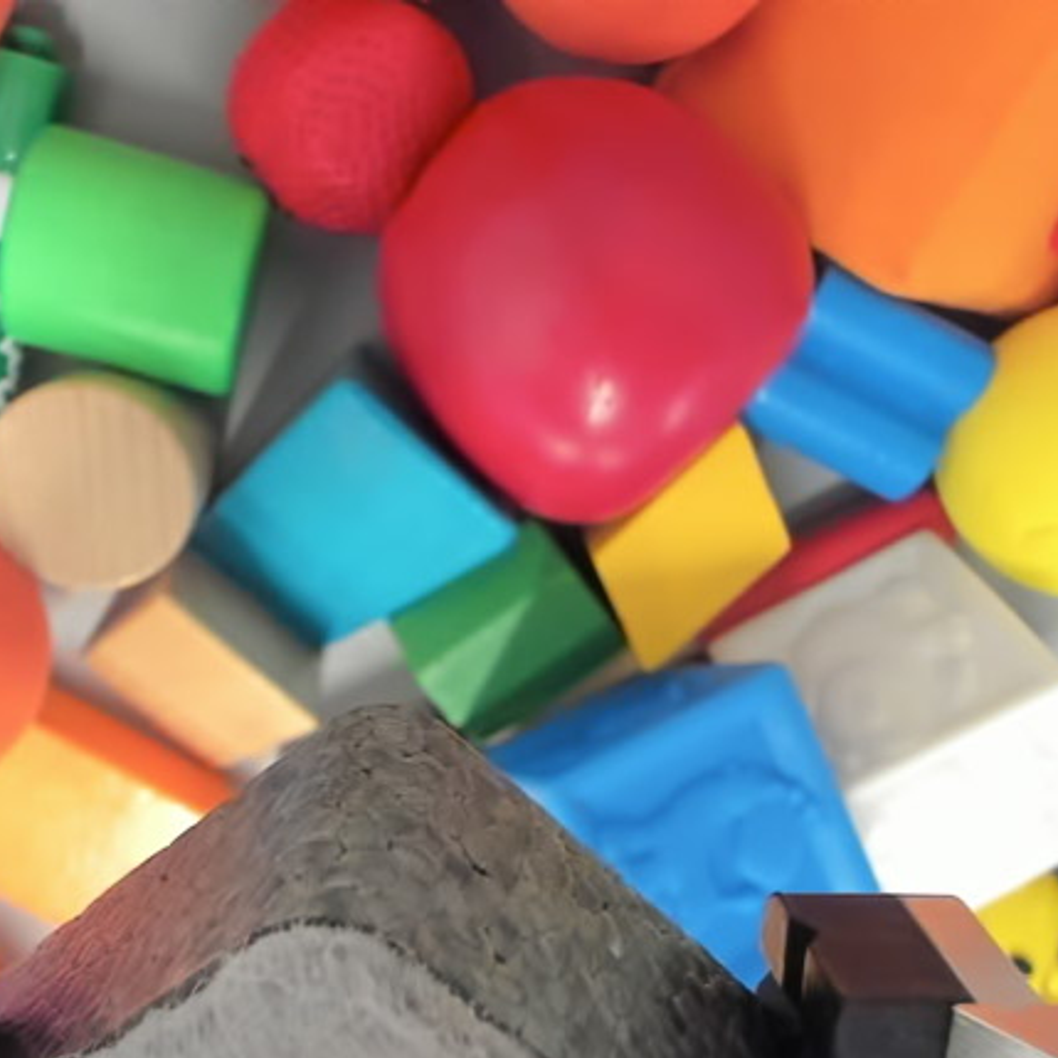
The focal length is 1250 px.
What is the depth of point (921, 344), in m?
0.249
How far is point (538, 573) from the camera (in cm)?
26.3
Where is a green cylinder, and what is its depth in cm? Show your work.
Position in the image: (129, 247)
Edges: (6, 224), (249, 292)
Size in the image = √((249 - 6)² + (292 - 224)²) = 252 px
True size ≈ 4.6 cm
Depth = focal length × true size / size in the image = 1250 × 4.6 / 252 = 22.8 cm
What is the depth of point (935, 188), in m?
0.227
